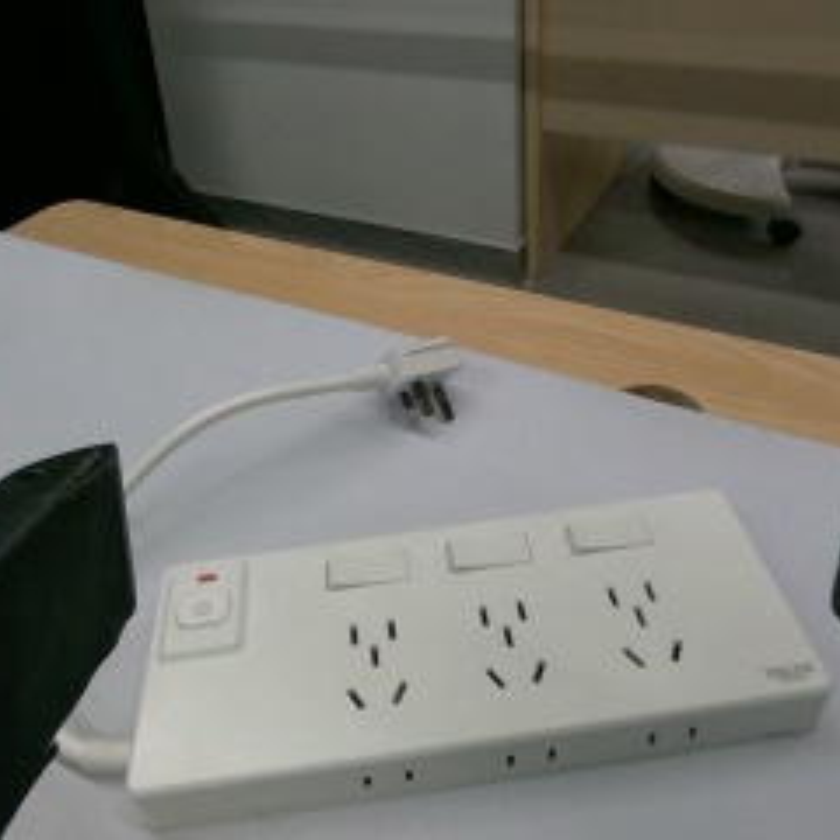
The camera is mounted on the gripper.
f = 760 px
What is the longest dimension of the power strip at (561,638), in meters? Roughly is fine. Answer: Best guess, 0.21 m.
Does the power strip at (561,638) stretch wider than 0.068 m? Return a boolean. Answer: true
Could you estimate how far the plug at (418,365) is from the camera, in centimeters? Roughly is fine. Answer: Depth: 35 cm.
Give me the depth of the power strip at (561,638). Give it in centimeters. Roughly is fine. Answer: The depth is 24 cm.
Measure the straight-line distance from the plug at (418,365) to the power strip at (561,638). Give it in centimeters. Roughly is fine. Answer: About 15 cm, straight-line.
